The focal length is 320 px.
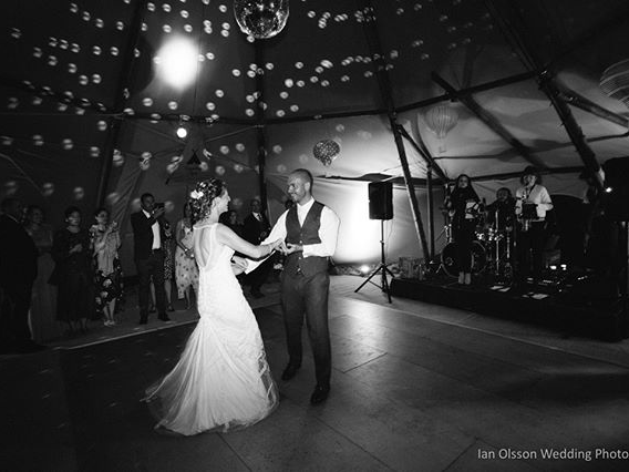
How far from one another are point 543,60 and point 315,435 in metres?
4.69

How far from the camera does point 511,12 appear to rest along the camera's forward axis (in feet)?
11.6

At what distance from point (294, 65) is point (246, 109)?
1352 millimetres

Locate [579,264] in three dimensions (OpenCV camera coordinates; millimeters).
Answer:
(4673, 498, 5464)

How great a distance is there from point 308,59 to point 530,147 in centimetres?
429

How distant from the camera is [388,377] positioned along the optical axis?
2.76 metres

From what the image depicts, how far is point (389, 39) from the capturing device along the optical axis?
512cm

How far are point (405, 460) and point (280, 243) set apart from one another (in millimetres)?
1584

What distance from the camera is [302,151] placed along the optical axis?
7237 millimetres

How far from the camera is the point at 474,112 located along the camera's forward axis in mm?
5236

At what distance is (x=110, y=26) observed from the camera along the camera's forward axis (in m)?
4.55

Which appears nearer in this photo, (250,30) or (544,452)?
(544,452)

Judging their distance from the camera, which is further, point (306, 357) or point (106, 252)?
point (106, 252)

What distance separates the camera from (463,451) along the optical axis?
184 cm

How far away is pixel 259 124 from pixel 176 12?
2279mm

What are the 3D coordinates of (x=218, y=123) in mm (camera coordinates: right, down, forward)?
(-1926, -2271, 6539)

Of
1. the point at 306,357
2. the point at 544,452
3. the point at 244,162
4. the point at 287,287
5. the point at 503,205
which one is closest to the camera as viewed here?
the point at 544,452

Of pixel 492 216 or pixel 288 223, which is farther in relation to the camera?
pixel 492 216

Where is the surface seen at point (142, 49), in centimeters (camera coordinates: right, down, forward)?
(-262, -285, 498)

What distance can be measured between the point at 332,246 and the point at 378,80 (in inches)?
173

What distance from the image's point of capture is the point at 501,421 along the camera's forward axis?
2.09m

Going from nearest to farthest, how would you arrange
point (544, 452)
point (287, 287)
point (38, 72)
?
1. point (544, 452)
2. point (287, 287)
3. point (38, 72)

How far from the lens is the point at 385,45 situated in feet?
17.2
